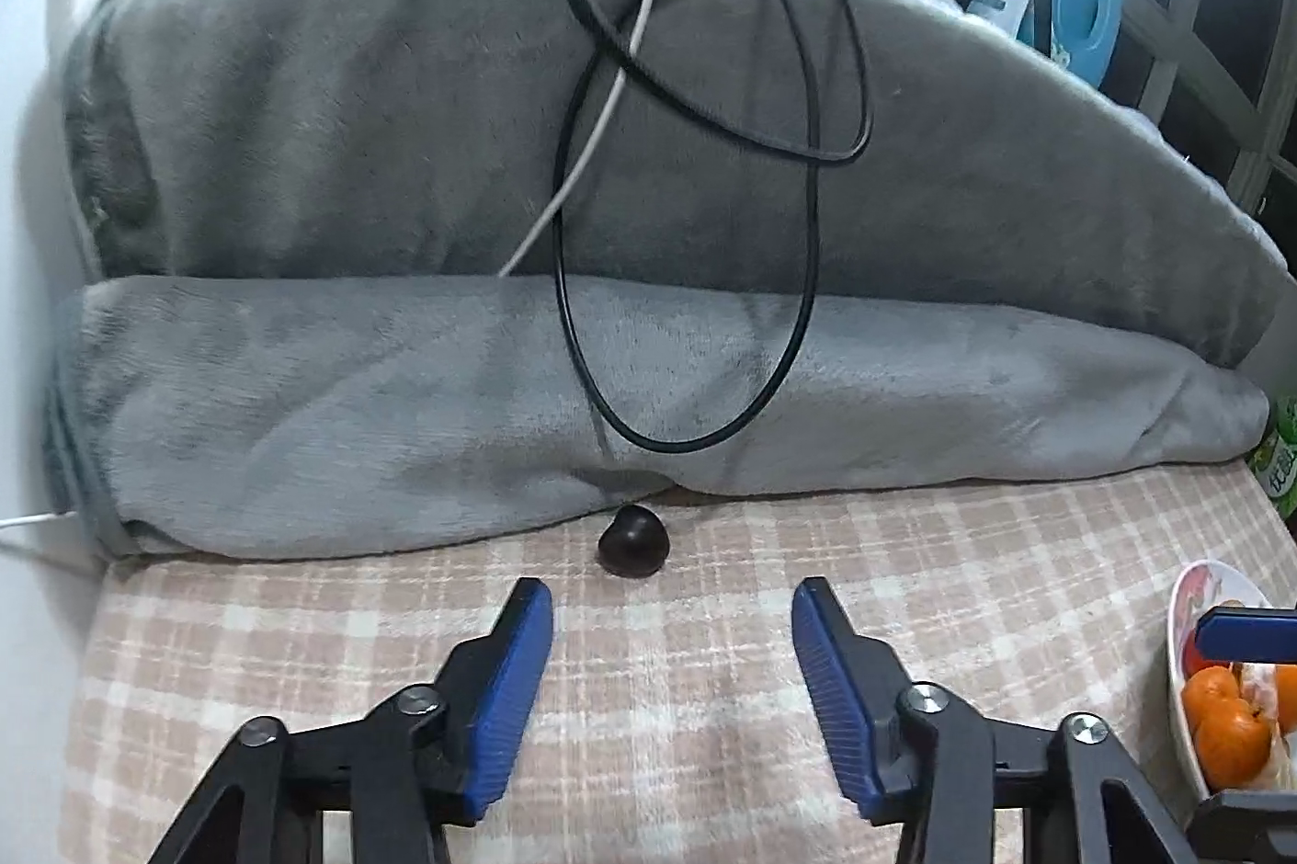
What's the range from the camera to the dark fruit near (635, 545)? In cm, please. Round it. Approximately 19 cm
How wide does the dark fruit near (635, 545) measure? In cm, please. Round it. Approximately 2 cm
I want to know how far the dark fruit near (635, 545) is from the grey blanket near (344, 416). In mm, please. Approximately 110 mm
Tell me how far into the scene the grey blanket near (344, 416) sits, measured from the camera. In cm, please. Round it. Approximately 17 cm
